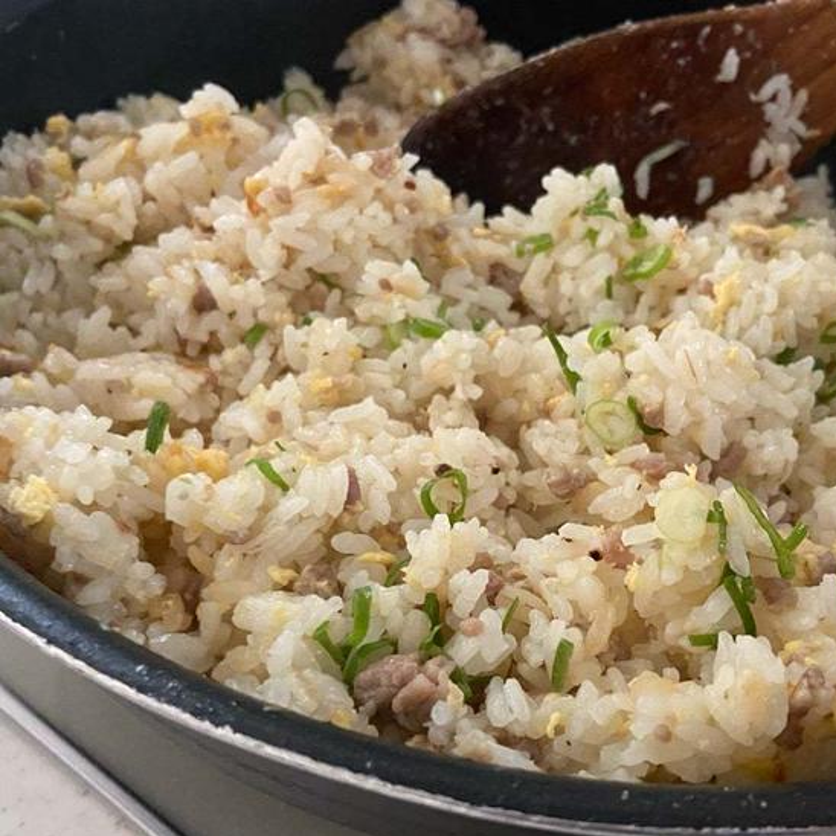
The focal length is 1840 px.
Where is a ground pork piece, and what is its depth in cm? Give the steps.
Location: (403, 688)
Opposite edges: (353, 694), (449, 682)
Apparent span = √((449 - 353)² + (694 - 682)²) = 97 px
Physical span ≈ 1.6 cm
Distance from the camera = focal length × physical span / apparent span = 1840 × 1.6 / 97 = 30.4 cm
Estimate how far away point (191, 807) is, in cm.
33.4
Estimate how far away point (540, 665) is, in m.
0.31
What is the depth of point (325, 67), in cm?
43.2
